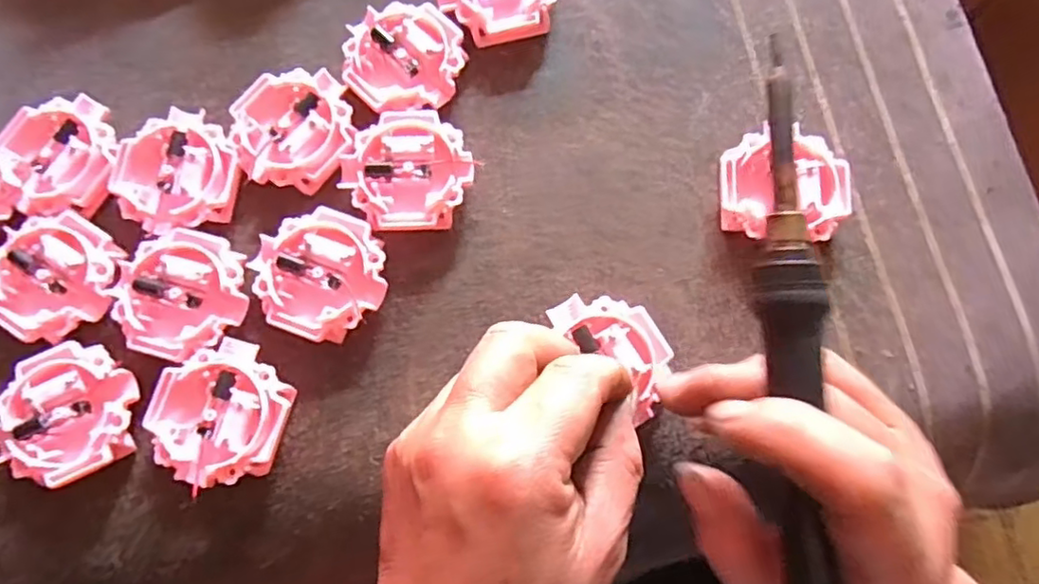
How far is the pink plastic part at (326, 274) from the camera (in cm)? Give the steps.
Edges: (247, 264), (384, 263)
True size: about 5.8 cm
Size in pixels = sqrt((384 - 247)^2 + (264 - 263)^2) = 137 px
Focal length: about 640 px
Depth = focal length * true size / size in pixels = 640 * 5.8 / 137 = 27.1 cm
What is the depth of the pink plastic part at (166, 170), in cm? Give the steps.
Edges: (112, 172), (241, 171)
True size: about 5.6 cm
Size in pixels = sqrt((241 - 112)^2 + (172 - 171)^2) = 129 px
Depth = focal length * true size / size in pixels = 640 * 5.6 / 129 = 27.8 cm
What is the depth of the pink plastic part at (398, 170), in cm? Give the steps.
Edges: (341, 170), (475, 170)
True size: about 5.8 cm
Size in pixels = 475 - 341 = 134 px
Depth = focal length * true size / size in pixels = 640 * 5.8 / 134 = 27.7 cm
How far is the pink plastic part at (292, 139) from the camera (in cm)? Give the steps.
Edges: (230, 131), (356, 131)
True size: about 5.6 cm
Size in pixels = 356 - 230 = 126 px
Depth = focal length * true size / size in pixels = 640 * 5.6 / 126 = 28.4 cm
